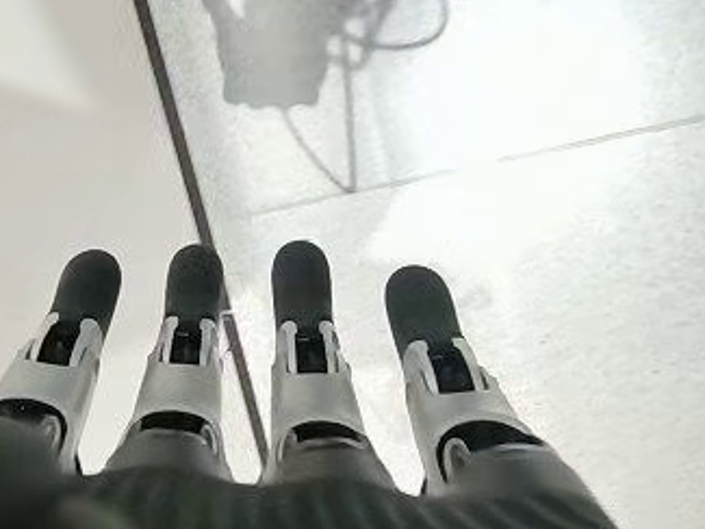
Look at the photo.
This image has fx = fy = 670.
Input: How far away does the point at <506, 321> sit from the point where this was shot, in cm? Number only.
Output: 61.7
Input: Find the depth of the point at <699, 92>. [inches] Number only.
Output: 22.4
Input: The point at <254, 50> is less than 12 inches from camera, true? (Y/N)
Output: N
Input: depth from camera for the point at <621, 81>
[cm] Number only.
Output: 56.9
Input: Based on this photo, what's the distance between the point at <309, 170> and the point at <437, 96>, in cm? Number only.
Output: 11.7
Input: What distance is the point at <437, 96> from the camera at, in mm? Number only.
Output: 576
